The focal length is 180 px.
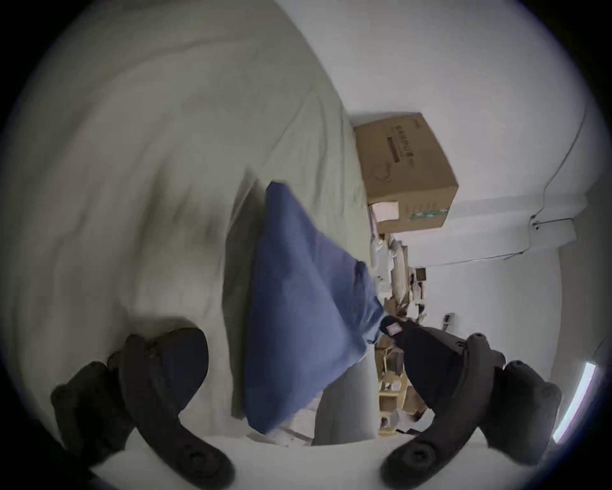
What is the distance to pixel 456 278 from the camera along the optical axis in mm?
2215

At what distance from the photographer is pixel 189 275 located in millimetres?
81

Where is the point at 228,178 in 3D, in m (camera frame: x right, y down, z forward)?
(-0.053, -0.046, 0.111)

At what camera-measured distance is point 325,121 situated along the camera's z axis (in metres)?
0.363

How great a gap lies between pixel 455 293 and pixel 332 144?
10.049ft

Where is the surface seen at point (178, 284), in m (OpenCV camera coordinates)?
(-0.063, 0.019, 0.074)

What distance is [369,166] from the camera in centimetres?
88.8

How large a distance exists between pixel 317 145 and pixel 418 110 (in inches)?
43.60

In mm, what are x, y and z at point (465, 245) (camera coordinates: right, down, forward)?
(2606, -6, 2231)

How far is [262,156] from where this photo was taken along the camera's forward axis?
0.146 metres

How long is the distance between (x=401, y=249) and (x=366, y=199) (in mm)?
748

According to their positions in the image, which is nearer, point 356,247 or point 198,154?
point 198,154

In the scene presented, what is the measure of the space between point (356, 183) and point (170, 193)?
627 mm

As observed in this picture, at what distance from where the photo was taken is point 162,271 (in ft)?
0.221

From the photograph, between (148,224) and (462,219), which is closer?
(148,224)

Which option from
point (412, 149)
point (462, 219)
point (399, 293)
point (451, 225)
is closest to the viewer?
point (412, 149)

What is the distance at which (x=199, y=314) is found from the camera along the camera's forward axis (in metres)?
0.082

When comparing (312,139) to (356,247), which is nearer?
(312,139)

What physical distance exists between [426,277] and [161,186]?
3181mm

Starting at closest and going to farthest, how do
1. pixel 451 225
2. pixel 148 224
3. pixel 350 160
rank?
pixel 148 224 → pixel 350 160 → pixel 451 225

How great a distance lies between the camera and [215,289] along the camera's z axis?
0.094m

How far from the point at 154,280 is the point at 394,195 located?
3.021 ft

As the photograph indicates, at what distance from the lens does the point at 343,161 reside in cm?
45.4
